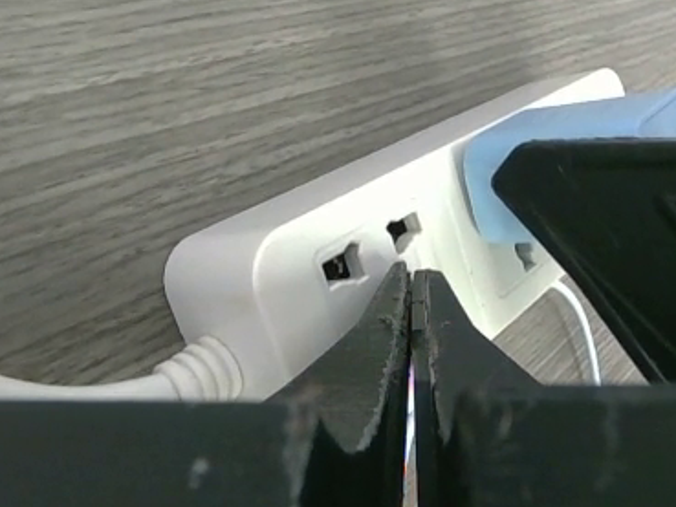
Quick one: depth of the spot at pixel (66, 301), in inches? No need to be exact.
~5 inches
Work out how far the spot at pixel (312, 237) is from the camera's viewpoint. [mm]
~136 millimetres
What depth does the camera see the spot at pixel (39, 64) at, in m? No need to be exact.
~0.14 metres
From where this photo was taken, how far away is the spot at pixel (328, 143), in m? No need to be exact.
~0.18 metres
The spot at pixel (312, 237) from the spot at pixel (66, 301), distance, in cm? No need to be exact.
~5 centimetres
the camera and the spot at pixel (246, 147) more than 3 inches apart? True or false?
true
